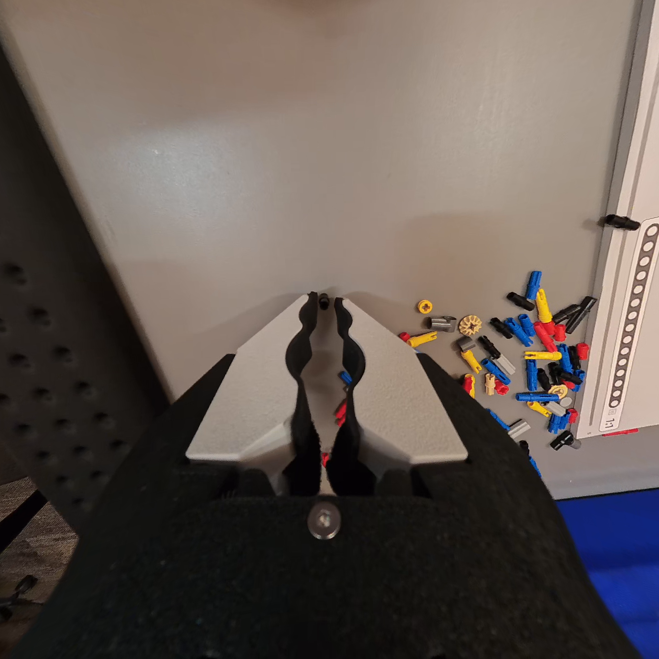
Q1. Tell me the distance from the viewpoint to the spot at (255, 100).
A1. 12.4 centimeters

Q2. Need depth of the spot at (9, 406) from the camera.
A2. 15.6 centimeters

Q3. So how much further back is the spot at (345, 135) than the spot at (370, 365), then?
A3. 4.0 centimeters

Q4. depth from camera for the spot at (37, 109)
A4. 12.2 centimeters

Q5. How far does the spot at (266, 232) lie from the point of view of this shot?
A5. 14.5 centimeters

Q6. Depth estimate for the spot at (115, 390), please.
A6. 15.7 centimeters

